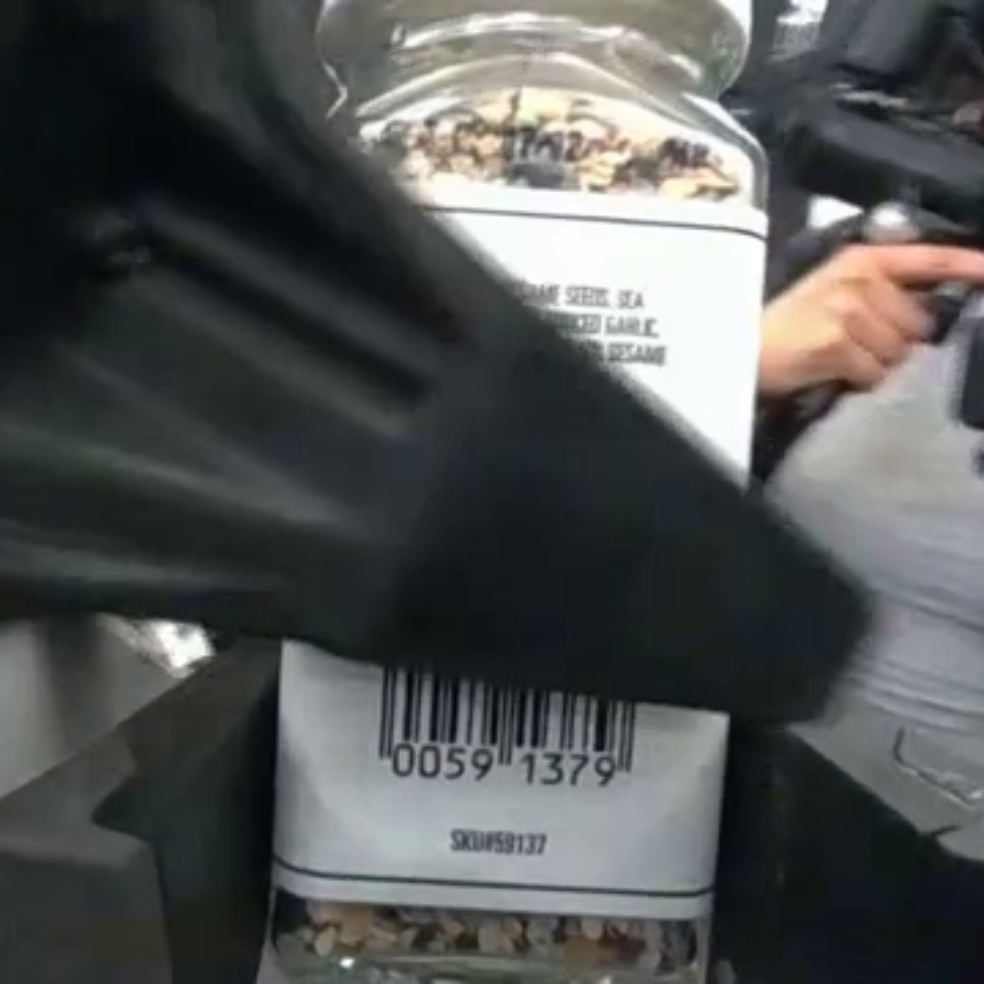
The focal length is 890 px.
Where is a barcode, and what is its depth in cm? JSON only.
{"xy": [435, 709], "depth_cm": 8.1}
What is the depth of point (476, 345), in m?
0.062
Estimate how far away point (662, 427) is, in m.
0.065
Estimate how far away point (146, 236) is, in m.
0.066
